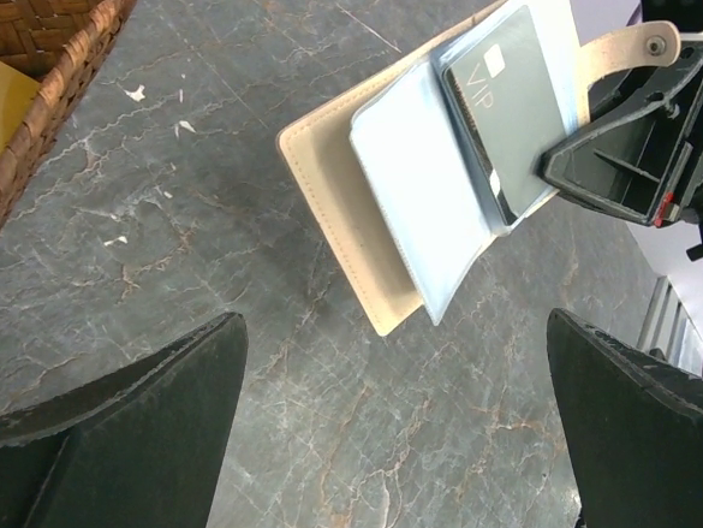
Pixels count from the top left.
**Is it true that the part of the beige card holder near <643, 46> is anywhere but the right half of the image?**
no

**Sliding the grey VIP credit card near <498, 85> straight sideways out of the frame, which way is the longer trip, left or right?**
left

